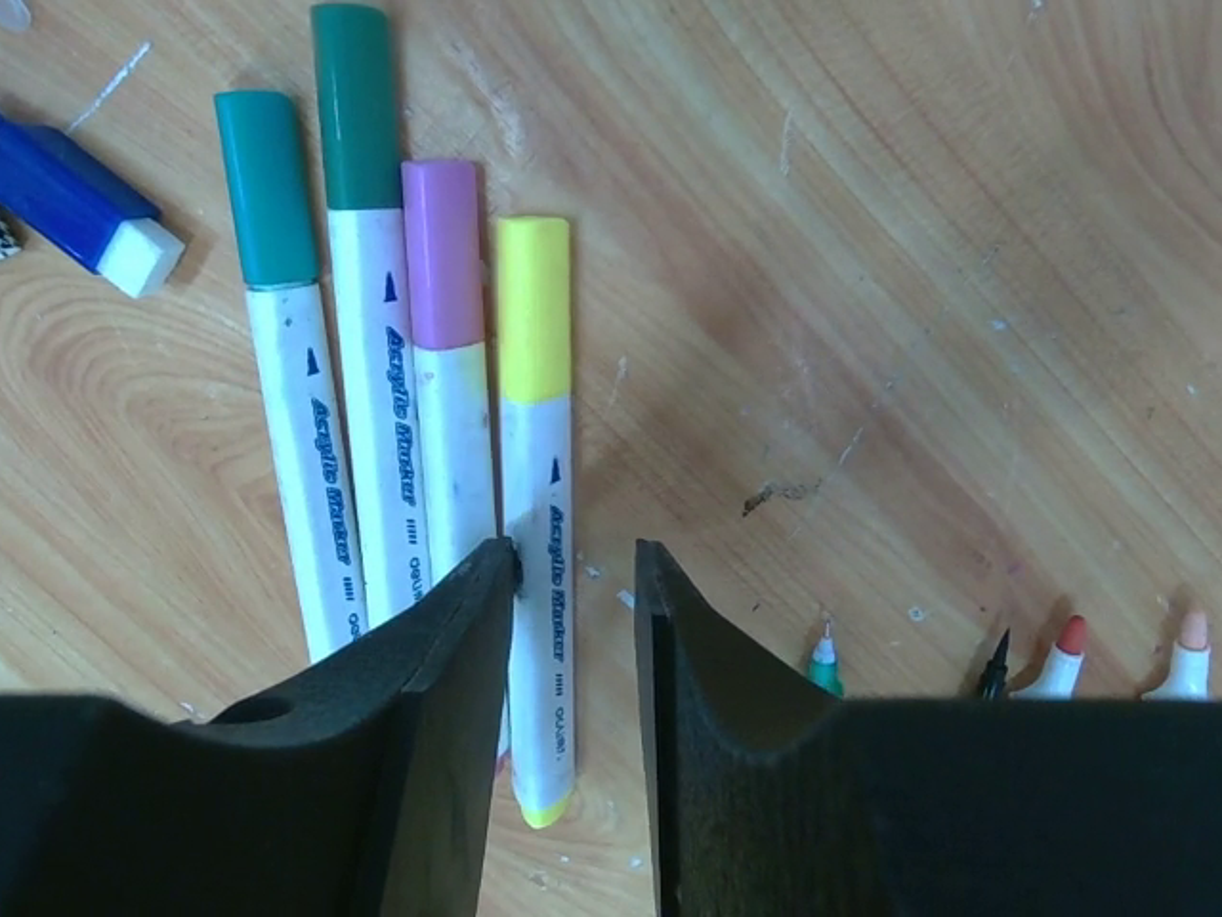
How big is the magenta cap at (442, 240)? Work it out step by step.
Actual size: about 3.0 cm
Endpoints: (438, 161), (449, 348)
Size in the image = sqrt((449 - 438)^2 + (348 - 161)^2) = 187 px
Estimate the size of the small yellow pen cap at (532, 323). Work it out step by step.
Actual size: about 3.1 cm
Endpoints: (532, 216), (532, 402)
Size in the image = 402 - 216 = 186 px
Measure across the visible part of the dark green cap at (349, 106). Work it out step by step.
Actual size: about 1.2 cm
Endpoints: (320, 109), (396, 102)
Size in the image = sqrt((396 - 320)^2 + (109 - 102)^2) = 76 px
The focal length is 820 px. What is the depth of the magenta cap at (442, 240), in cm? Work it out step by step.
Distance = focal length * actual size / size in the image = 820 * 3.0 / 187 = 13.2 cm
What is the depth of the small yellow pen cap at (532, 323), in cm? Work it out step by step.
Distance = focal length * actual size / size in the image = 820 * 3.1 / 186 = 13.7 cm
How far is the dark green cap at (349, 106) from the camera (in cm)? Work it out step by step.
Distance = focal length * actual size / size in the image = 820 * 1.2 / 76 = 12.9 cm
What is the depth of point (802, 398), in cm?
14.6
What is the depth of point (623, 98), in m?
0.133
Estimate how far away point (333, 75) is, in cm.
12.7
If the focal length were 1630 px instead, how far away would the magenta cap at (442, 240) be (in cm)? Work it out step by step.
Distance = focal length * actual size / size in the image = 1630 * 3.0 / 187 = 26.1 cm
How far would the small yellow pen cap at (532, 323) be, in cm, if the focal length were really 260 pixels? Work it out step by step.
Distance = focal length * actual size / size in the image = 260 * 3.1 / 186 = 4.3 cm
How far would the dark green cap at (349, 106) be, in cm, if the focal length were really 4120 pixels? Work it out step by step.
Distance = focal length * actual size / size in the image = 4120 * 1.2 / 76 = 65.1 cm
